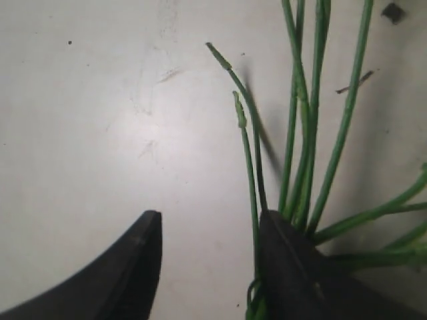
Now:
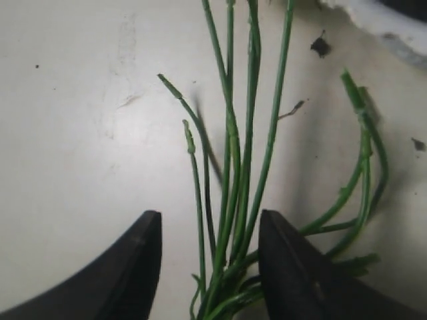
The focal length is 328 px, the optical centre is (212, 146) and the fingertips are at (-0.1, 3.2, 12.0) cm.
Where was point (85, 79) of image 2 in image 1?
[120, 54]
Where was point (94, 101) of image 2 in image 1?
[130, 77]
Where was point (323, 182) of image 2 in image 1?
[394, 158]
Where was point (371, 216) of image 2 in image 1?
out of view
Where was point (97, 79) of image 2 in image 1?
[134, 54]
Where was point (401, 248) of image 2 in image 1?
out of view
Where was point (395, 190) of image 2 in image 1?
out of view
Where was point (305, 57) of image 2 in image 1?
[375, 24]
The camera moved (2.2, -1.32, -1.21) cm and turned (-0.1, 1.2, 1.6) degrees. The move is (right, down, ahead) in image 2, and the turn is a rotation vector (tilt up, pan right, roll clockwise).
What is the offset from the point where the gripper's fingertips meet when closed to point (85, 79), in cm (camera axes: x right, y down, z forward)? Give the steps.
Match in image 1: (120, 54)
Lens distortion: small
Without the rotation = (120, 54) rotated by (0.1, -1.2, -1.6) degrees = (110, 56)
Shift in x = 110 − 85 = 25 px
Pixels from centre = 110 − 212 = -102 px
Depth = (focal length × move right − pixels from centre × move ahead) / shift = (328 × 2.2 − (-102) × (-1.21)) / 25 = (721.6 − 123.42) / 25 = 598.18 / 25 = 23.9 cm
Right of the camera = (x − centre x) × depth / focal length = (85 − 212) × 23.9 / 328 = -9.3 cm
Down from the camera = (y − centre y) × depth / focal length = (79 − 146) × 23.9 / 328 = -4.9 cm
From the fingertips = (right, down, depth) − fingertips = (-9.3, -4.9, 23.9) − (-0.1, 3.2, 12.0) = (-9.2, -8.1, 11.9) cm
Between the fingers? no
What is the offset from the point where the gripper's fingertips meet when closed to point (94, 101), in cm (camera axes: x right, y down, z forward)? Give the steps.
Match in image 1: (130, 77)
Lens distortion: small
Without the rotation = (130, 77) rotated by (0.1, -1.2, -1.6) degrees = (121, 78)
Shift in x = 121 − 94 = 27 px
Pixels from centre = 121 − 212 = -91 px
Depth = (focal length × move right − pixels from centre × move ahead) / shift = (328 × 2.2 − (-91) × (-1.21)) / 27 = (721.6 − 110.11) / 27 = 611.49 / 27 = 22.6 cm
Right of the camera = (x − centre x) × depth / focal length = (94 − 212) × 22.6 / 328 = -8.1 cm
Down from the camera = (y − centre y) × depth / focal length = (101 − 146) × 22.6 / 328 = -3.1 cm
From the fingertips = (right, down, depth) − fingertips = (-8.1, -3.1, 22.6) − (-0.1, 3.2, 12.0) = (-8.0, -6.3, 10.6) cm
Between the fingers? no
